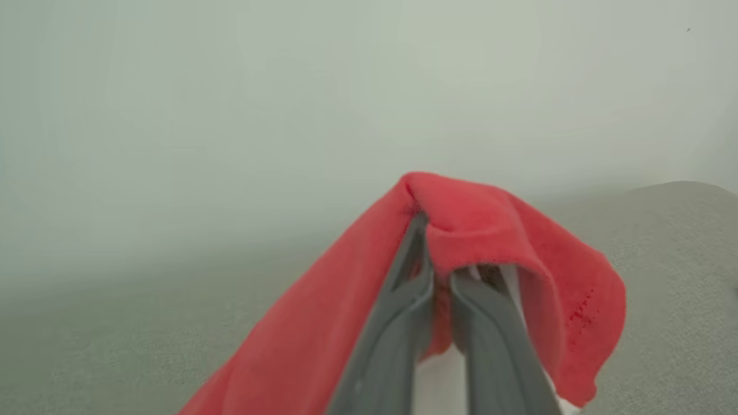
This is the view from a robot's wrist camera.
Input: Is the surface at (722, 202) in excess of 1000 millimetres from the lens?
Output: No.
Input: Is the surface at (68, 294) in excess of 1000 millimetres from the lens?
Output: No.
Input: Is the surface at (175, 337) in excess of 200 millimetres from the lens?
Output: Yes.
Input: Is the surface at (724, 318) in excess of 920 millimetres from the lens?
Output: No.
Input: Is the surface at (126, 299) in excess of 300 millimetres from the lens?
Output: Yes.
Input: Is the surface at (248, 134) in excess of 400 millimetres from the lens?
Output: Yes.
